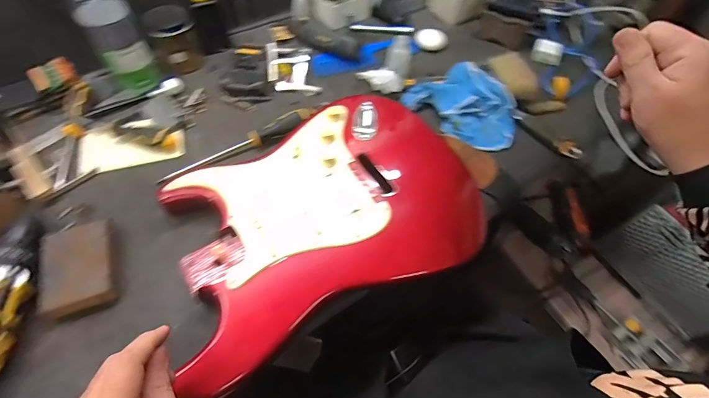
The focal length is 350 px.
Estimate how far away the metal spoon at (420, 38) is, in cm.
72.2
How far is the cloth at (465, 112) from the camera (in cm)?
59.9
